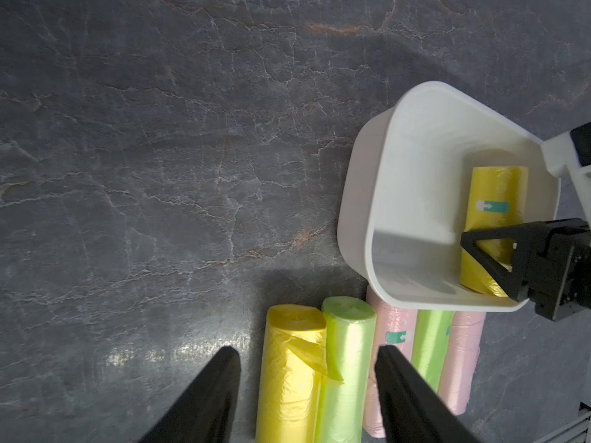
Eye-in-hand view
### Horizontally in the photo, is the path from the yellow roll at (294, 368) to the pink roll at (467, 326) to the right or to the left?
right

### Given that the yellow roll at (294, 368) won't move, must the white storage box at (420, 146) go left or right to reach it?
left

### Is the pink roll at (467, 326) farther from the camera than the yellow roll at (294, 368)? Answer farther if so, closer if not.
farther

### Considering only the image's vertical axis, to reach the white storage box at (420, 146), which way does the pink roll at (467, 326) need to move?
up

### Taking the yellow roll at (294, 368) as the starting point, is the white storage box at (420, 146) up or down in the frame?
up

